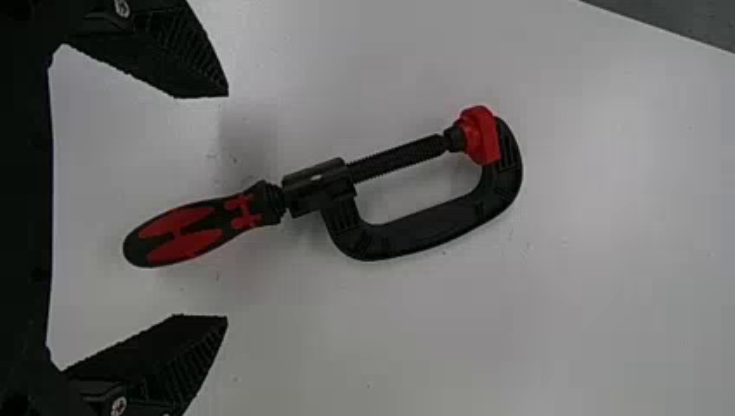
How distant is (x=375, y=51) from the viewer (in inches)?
8.53

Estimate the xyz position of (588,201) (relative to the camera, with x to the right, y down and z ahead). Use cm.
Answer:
(13.7, -0.3, 23.2)

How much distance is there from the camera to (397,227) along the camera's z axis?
8.15 inches

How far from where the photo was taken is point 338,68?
0.703 ft

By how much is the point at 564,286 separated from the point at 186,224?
0.708 ft

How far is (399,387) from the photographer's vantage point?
8.57 inches

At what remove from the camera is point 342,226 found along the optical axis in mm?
194

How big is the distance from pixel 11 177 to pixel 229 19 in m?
0.144

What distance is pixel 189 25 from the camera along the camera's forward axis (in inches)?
6.68

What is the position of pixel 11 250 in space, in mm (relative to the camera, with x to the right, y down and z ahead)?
(-97, 12, 102)

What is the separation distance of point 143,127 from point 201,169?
3.8 centimetres

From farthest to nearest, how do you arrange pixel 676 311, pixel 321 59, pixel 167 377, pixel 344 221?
pixel 676 311 > pixel 321 59 > pixel 344 221 > pixel 167 377

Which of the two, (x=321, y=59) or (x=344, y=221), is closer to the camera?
(x=344, y=221)

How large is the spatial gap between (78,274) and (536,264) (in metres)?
0.257

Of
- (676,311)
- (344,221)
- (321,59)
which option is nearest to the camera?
(344,221)

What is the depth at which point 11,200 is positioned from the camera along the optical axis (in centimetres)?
10.1

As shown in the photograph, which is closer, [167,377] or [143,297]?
[167,377]

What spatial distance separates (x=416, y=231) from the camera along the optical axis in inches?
8.14

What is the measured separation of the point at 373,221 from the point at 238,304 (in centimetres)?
8.8

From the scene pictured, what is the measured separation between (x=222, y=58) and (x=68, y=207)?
0.114 metres

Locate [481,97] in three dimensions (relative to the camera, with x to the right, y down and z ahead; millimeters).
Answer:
(68, -65, 224)

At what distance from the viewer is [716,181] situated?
0.242m
